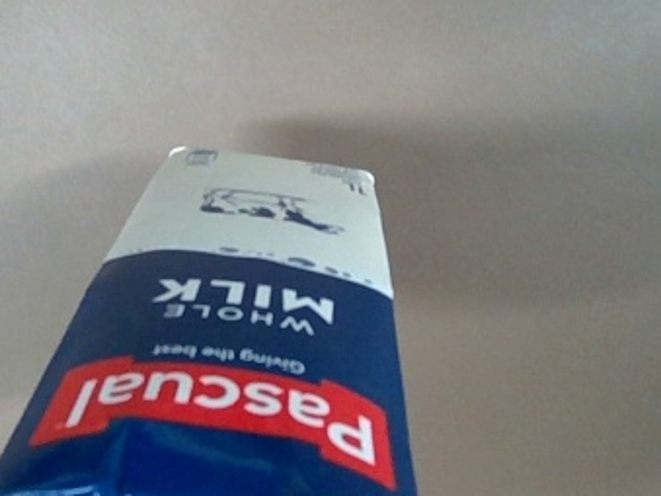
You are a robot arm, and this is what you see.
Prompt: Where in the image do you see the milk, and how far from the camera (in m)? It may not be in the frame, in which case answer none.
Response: (236, 387), 0.111m

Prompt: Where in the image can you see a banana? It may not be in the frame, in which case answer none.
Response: none

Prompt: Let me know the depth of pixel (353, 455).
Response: 0.106m.

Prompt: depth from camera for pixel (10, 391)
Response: 0.369m.

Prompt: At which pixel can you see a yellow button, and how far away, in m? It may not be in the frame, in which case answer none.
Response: none

